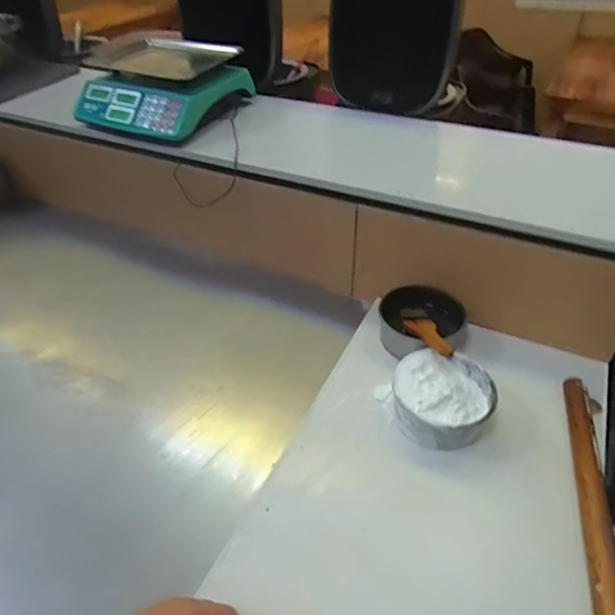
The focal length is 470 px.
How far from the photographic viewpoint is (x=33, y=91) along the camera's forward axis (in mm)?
1211

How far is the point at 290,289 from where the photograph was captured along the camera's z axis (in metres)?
1.011

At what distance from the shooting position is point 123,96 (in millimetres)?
960

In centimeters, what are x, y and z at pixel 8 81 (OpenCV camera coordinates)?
(-70.1, -53.1, 110.9)

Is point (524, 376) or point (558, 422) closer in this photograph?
point (558, 422)

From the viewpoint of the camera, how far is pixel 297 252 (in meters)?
0.962

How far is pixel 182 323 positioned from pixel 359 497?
559 millimetres

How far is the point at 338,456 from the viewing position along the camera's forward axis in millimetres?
628

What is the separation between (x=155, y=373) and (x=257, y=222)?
1.246ft

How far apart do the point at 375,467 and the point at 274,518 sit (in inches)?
5.75

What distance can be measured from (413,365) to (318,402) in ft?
0.478

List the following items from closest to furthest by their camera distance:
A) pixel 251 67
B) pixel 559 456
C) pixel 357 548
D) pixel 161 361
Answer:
1. pixel 357 548
2. pixel 559 456
3. pixel 161 361
4. pixel 251 67

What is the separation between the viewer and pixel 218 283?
0.992 m

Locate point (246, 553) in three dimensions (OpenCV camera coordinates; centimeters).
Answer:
(-7.0, 28.2, 54.0)

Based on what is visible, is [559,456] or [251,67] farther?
[251,67]

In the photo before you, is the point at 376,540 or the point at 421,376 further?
the point at 421,376

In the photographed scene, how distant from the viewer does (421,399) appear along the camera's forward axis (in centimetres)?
62.2

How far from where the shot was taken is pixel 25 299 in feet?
3.278

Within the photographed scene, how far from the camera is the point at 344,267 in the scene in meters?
0.990

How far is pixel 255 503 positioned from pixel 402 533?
183mm

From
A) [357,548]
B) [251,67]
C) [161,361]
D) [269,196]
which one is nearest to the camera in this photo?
[357,548]

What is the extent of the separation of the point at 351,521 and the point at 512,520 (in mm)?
189

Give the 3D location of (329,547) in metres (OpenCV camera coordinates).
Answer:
(0.026, 0.284, 0.559)
